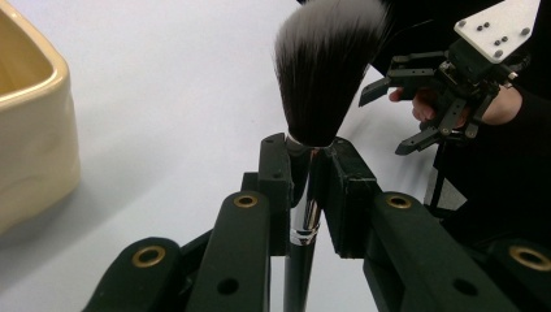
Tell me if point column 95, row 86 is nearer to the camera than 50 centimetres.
Yep

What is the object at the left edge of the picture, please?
It is a glossy, cream-coloured container with an open top, only partly in view.

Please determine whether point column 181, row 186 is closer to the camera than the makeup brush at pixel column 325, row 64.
Nope

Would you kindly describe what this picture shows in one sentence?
A black gripper holds a makeup brush upright over a white table, with a cream container on the left and a hand beside another black gripper-like device at the upper right.

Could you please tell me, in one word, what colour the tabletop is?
White

